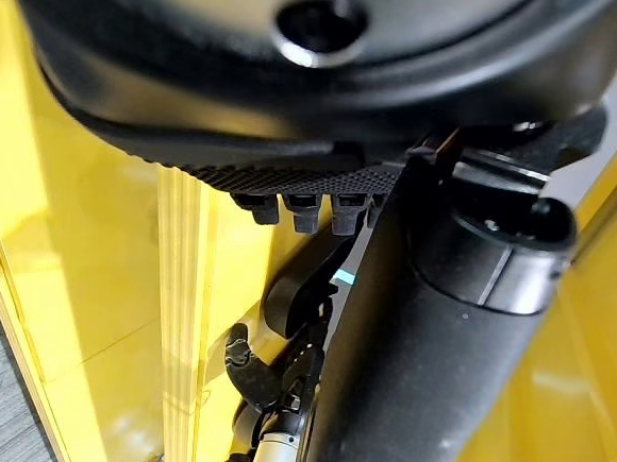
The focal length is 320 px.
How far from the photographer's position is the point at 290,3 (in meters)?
0.045

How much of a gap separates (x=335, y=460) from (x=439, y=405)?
0.039 m

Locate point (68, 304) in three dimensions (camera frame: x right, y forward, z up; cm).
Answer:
(-46.2, 65.8, -14.4)

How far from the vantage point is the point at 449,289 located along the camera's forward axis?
66 mm

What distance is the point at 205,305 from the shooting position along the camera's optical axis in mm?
341

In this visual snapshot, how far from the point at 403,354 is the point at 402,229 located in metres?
0.032

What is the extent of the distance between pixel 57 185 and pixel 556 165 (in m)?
0.666

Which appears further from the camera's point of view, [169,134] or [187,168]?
[187,168]

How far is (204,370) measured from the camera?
39.2 centimetres

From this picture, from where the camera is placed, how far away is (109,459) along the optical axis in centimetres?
98.9

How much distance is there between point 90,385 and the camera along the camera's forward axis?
80.1 cm

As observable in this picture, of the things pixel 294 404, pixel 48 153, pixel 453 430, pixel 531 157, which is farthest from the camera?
pixel 48 153

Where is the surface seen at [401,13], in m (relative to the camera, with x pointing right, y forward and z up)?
(0.012, 0.043, 0.028)

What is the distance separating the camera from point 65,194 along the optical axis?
568 millimetres

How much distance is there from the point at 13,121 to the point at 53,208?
14.3 centimetres

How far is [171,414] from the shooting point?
0.464 metres

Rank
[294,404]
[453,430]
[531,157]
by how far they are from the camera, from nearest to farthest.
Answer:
[531,157] → [453,430] → [294,404]

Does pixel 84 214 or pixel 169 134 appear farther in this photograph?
pixel 84 214

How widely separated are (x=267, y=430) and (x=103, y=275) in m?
0.542

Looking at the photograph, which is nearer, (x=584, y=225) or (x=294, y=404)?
(x=294, y=404)

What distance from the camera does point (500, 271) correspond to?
60mm

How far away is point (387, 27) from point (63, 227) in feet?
2.269

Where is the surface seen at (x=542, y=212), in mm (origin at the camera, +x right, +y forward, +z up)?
(46, 61, 4)
